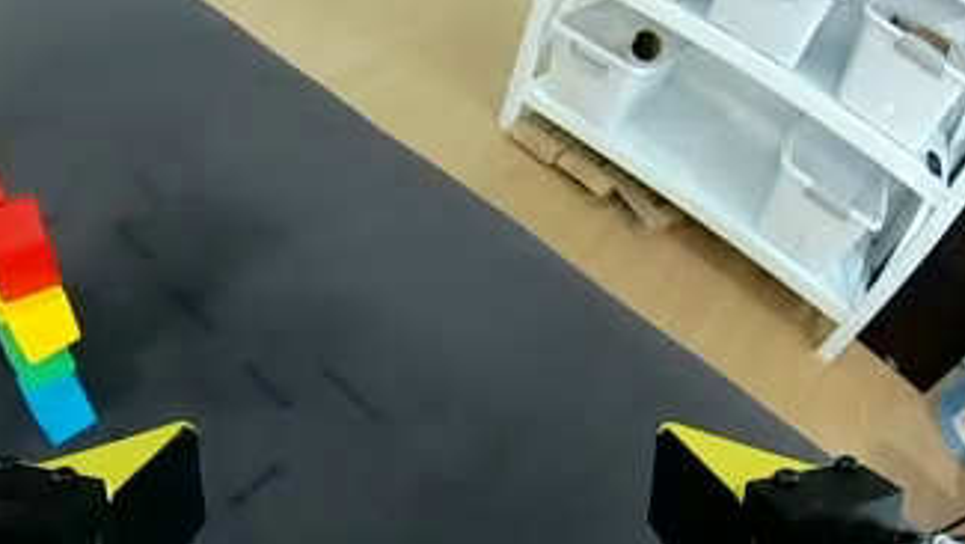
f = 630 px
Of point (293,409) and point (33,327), point (33,327) is higher.
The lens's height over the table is thirty-one centimetres.
